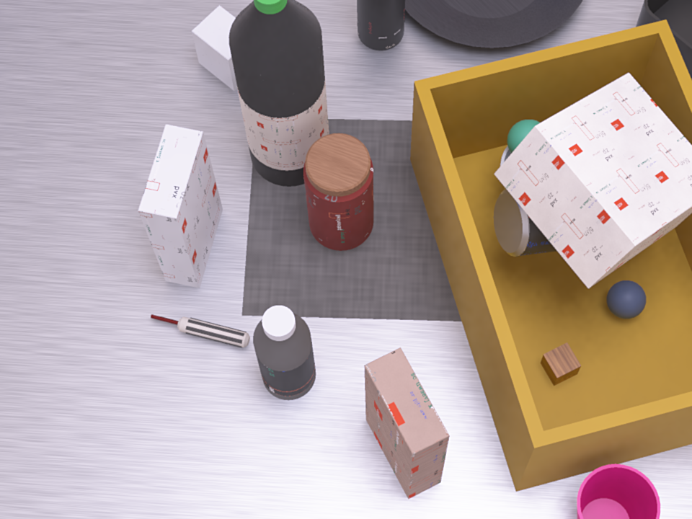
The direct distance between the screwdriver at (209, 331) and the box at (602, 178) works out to forty-four centimetres.
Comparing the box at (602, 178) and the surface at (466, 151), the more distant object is the surface at (466, 151).
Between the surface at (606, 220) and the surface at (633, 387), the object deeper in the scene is the surface at (633, 387).
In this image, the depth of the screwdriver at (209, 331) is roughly one hundred thirty-nine centimetres.
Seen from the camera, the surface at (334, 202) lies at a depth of one hundred thirty-two centimetres.
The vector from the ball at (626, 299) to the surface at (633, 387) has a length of nine centimetres.
